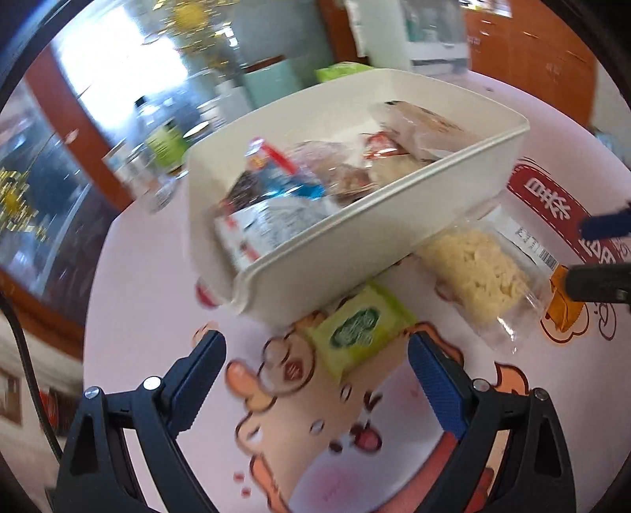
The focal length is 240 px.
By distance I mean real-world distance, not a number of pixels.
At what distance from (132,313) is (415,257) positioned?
1.119ft

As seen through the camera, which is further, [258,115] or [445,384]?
[258,115]

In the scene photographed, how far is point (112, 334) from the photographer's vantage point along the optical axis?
248 mm

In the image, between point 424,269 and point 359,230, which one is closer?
point 359,230

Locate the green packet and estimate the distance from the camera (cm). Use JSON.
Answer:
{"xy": [357, 330], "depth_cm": 15.7}

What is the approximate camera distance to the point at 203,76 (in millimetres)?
373

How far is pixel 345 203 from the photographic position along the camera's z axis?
221 mm

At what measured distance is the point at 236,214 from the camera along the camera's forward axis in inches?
7.36

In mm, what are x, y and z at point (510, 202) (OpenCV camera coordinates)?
(210, -70, 190)

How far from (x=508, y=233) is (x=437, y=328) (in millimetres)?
104

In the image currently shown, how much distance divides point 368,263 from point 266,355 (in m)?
0.107

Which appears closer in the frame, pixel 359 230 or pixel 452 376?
pixel 452 376

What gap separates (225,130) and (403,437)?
1.184ft

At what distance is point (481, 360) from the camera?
133 millimetres

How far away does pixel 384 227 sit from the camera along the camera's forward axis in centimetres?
14.3

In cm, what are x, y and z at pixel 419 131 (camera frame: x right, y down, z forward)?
(9.0, -11.6, 17.1)

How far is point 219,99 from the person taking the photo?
35.8cm

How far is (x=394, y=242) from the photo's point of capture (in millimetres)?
163
